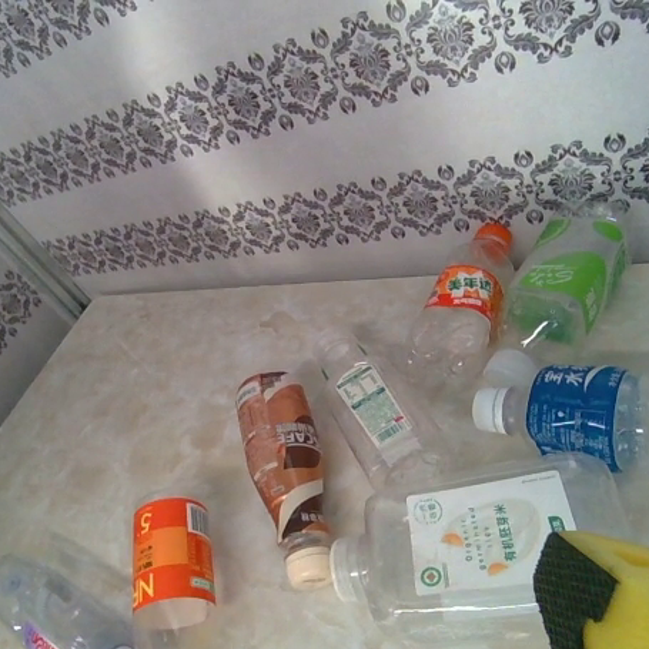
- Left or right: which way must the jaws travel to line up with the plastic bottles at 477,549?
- right
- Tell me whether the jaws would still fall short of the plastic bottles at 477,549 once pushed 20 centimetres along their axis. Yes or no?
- no
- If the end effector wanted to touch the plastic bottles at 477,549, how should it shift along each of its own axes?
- 11.6 centimetres right, 15.8 centimetres down, 15.6 centimetres forward
